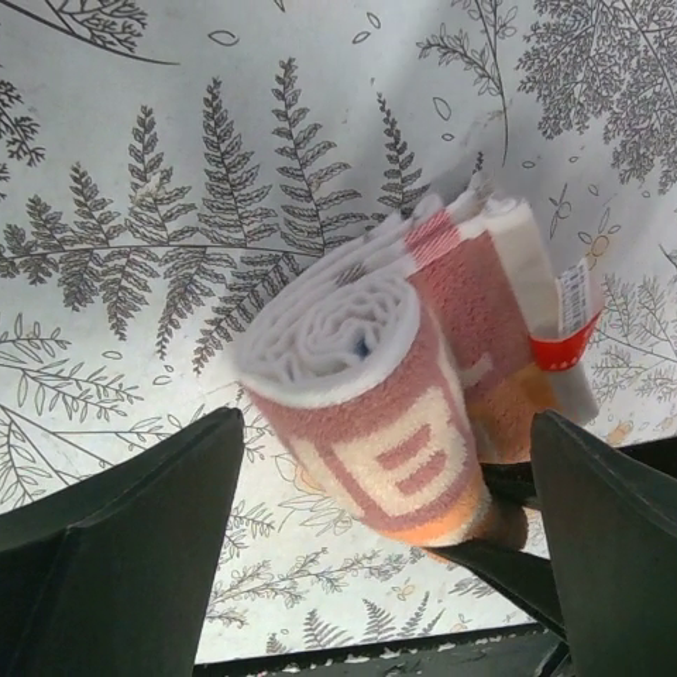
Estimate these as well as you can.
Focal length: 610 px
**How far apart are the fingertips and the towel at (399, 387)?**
Right now, the towel at (399, 387) is 12 millimetres from the gripper tips.

